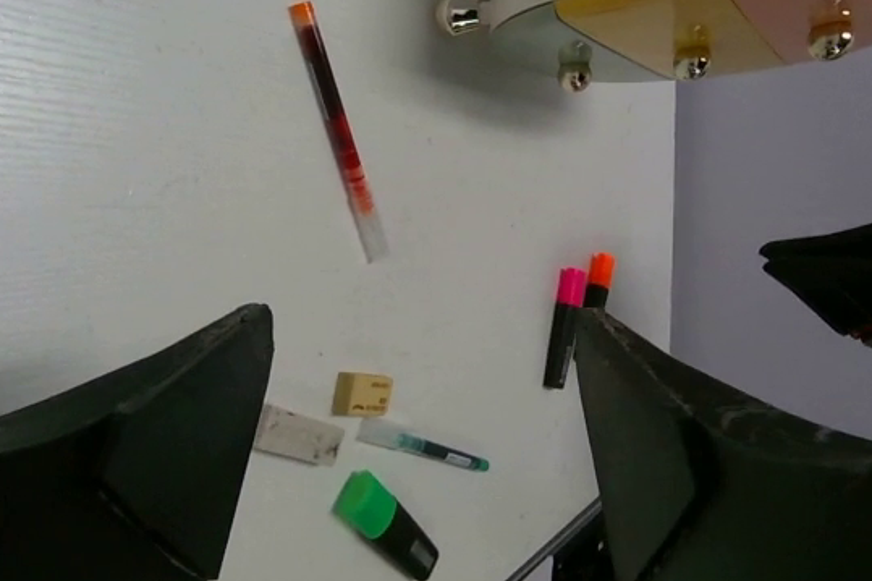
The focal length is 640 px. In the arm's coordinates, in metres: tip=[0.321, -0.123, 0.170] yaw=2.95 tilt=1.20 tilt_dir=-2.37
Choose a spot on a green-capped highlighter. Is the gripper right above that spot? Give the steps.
Green-capped highlighter: pixel (364, 505)
Going straight down, the gripper lands at: (90, 290)
Gap right in the image ≈ 0.139 m
Gap up in the image ≈ -0.126 m
Image right, in the arm's axes = (cos(yaw), sin(yaw)) = (cos(2.95), sin(2.95)) = (-0.982, 0.190)
Image up, in the arm's axes = (-sin(yaw), cos(yaw)) = (-0.190, -0.982)
Move = gap right × image right + gap up × image up = 0.139 × (-0.982, 0.190) + (-0.126) × (-0.190, -0.982) = (-0.113, 0.150) m
Target = tip + move = (0.321, -0.123) + (-0.113, 0.150) = (0.208, 0.027) m
Distance to move = √((-0.113)² + 0.150²) = 0.188 m
Lined up (within 0.02 m)? 0.188 ≥ 0.02, so no
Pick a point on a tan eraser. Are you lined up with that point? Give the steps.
Tan eraser: pixel (361, 395)
Going straight down, the gripper lands at: (90, 290)
Gap right in the image ≈ 0.137 m
Gap up in the image ≈ -0.065 m
Image right, in the arm's axes = (cos(yaw), sin(yaw)) = (cos(2.95), sin(2.95)) = (-0.982, 0.190)
Image up, in the arm's axes = (-sin(yaw), cos(yaw)) = (-0.190, -0.982)
Move = gap right × image right + gap up × image up = 0.137 × (-0.982, 0.190) + (-0.065) × (-0.190, -0.982) = (-0.122, 0.090) m
Target = tip + move = (0.321, -0.123) + (-0.122, 0.090) = (0.199, -0.033) m
Distance to move = √((-0.122)² + 0.090²) = 0.152 m
Lined up (within 0.02 m)? 0.152 ≥ 0.02, so no
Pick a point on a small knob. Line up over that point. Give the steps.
Small knob: pixel (832, 41)
Going straight down, the gripper lands at: (90, 290)
Gap right in the image ≈ 0.280 m
Gap up in the image ≈ 0.128 m
Image right, in the arm's axes = (cos(yaw), sin(yaw)) = (cos(2.95), sin(2.95)) = (-0.982, 0.190)
Image up, in the arm's axes = (-sin(yaw), cos(yaw)) = (-0.190, -0.982)
Move = gap right × image right + gap up × image up = 0.280 × (-0.982, 0.190) + 0.128 × (-0.190, -0.982) = (-0.299, -0.072) m
Target = tip + move = (0.321, -0.123) + (-0.299, -0.072) = (0.022, -0.195) m
Distance to move = √((-0.299)² + (-0.072)²) = 0.308 m
Lined up to begin with (within 0.02 m)? 0.308 ≥ 0.02, so no
